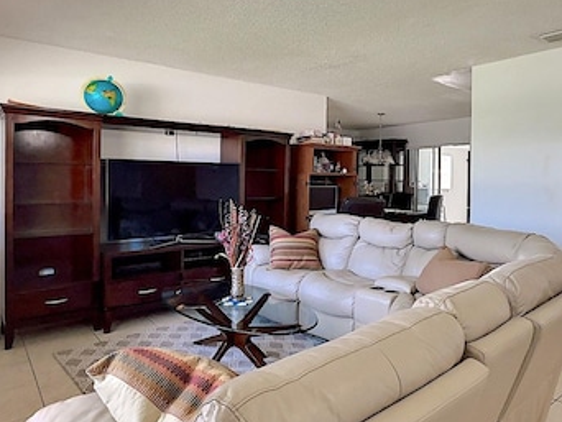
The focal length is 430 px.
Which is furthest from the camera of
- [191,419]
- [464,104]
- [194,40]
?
[464,104]

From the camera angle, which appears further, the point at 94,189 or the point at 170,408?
the point at 94,189

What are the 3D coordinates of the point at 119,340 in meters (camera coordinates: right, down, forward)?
(-1.18, 0.98, 3.59)

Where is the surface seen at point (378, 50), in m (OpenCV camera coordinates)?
(0.86, -1.40, 3.55)

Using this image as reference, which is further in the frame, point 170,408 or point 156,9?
point 156,9

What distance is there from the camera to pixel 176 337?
358 cm

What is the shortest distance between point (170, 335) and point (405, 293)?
190 centimetres

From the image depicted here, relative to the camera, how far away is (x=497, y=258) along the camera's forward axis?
281 centimetres

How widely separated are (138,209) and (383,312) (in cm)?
251

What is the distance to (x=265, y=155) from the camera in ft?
17.2

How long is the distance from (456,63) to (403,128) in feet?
14.7

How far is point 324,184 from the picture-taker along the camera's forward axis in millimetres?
5636

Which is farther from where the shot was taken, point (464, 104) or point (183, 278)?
point (464, 104)

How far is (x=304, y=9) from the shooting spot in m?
2.78

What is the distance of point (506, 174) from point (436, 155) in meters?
4.34

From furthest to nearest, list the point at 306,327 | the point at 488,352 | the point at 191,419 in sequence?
the point at 306,327 → the point at 488,352 → the point at 191,419

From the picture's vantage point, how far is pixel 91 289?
151 inches

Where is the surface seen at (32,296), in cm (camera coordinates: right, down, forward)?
(-180, 62, 361)

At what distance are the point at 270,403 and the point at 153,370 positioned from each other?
1.51 feet

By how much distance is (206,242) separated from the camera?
4.26 metres

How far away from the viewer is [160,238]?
4.29 meters

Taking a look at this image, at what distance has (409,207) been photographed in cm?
758

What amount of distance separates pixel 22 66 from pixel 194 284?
7.56 feet
